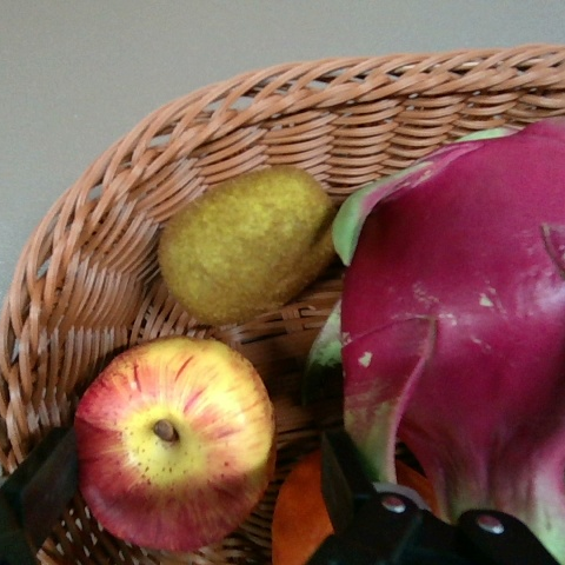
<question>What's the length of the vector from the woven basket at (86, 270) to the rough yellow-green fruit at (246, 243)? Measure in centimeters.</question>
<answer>My estimate is 5.5 centimeters.</answer>
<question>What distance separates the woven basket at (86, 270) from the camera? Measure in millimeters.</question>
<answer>The woven basket at (86, 270) sits about 156 millimeters away.</answer>
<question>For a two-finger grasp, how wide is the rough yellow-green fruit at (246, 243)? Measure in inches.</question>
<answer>That'd be about 2.5 inches.</answer>
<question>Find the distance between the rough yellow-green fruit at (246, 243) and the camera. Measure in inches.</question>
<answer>5.9 inches or so.</answer>
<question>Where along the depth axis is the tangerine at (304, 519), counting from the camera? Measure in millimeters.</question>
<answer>Somewhere near 159 millimeters.</answer>
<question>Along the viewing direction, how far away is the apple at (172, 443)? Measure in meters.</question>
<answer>It's roughly 0.146 meters from the lens.</answer>
